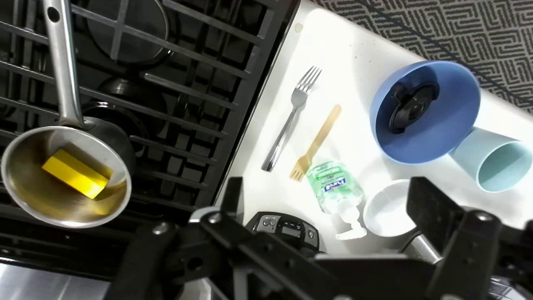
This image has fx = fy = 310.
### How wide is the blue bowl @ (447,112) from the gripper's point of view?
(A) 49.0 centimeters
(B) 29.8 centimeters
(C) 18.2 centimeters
(C) 18.2 centimeters

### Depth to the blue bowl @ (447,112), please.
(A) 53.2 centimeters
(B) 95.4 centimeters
(A) 53.2 centimeters

